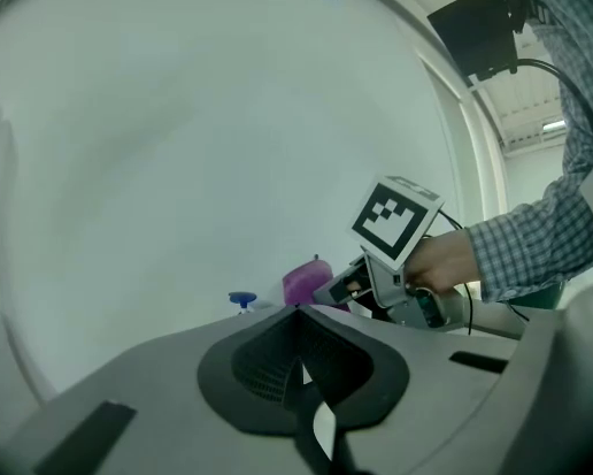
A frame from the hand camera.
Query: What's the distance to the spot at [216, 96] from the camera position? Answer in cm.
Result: About 24.4 centimetres
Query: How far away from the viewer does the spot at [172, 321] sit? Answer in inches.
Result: About 9.2 inches
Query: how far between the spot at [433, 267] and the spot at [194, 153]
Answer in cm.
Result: About 35.9 centimetres
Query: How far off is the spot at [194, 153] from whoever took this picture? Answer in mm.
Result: About 240 millimetres
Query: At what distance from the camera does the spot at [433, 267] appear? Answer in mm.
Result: About 146 millimetres
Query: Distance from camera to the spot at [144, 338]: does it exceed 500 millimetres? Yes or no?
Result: No
